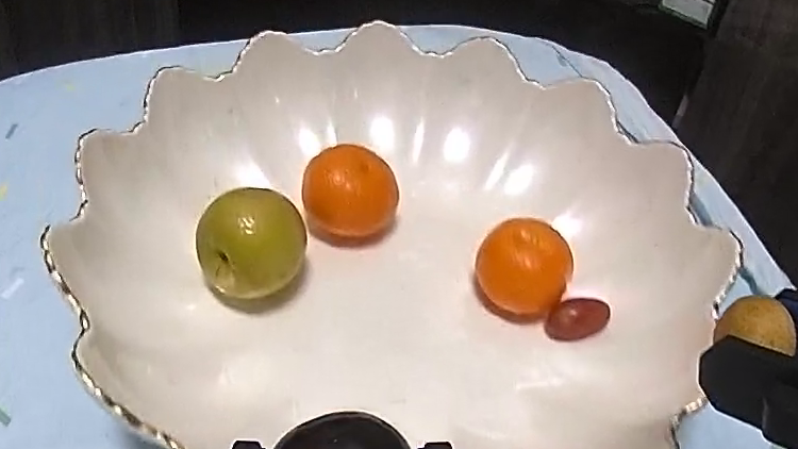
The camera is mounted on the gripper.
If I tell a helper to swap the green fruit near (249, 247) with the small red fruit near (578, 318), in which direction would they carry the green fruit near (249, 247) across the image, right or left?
right
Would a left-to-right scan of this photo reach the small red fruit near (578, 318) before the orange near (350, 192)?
no
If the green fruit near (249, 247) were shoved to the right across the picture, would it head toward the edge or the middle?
the middle
